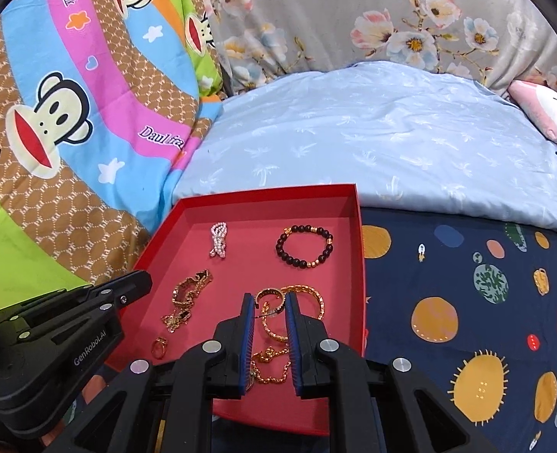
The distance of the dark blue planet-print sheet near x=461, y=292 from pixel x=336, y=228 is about 6 inches.
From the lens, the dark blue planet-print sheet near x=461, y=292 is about 7 inches away.
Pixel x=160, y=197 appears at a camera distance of 14 inches.
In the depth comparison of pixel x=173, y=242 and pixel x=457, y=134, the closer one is pixel x=173, y=242.
